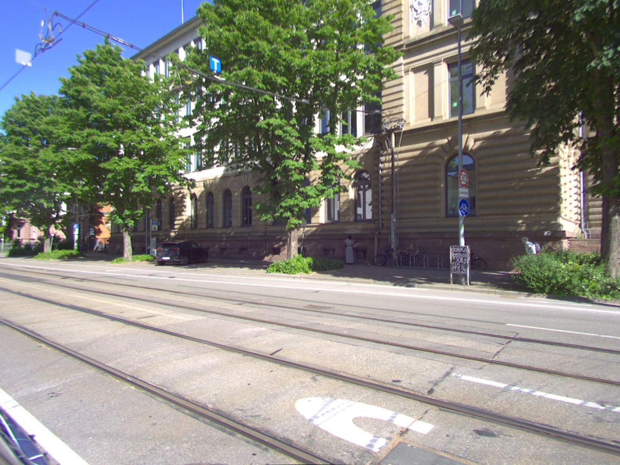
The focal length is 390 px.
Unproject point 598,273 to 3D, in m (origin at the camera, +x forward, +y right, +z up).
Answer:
(10.08, 7.54, -1.04)

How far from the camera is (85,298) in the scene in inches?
409

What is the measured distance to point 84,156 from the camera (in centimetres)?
2474

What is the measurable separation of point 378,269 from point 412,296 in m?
8.71

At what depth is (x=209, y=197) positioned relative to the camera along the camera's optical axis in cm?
3223

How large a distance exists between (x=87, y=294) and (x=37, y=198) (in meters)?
30.0

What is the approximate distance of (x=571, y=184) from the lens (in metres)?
20.5

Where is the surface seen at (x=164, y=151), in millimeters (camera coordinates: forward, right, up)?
(26071, -9831, 5296)

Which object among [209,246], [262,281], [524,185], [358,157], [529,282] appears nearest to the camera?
[529,282]

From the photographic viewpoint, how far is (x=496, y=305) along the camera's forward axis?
29.8ft

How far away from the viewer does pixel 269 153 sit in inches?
680

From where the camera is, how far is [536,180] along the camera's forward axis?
16.3 metres

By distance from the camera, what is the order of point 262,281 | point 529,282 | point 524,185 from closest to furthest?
1. point 529,282
2. point 262,281
3. point 524,185

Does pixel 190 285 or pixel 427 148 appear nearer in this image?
pixel 190 285

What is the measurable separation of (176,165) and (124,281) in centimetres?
1215

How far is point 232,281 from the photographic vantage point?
602 inches

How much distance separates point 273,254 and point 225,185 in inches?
280

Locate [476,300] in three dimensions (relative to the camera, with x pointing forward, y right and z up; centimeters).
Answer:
(991, 427, -170)

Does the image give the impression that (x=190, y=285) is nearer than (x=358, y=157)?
Yes

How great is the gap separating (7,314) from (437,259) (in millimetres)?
16496

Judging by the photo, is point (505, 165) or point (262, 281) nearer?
point (262, 281)

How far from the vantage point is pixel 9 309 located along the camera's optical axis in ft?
29.0

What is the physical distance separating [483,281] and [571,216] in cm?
1031
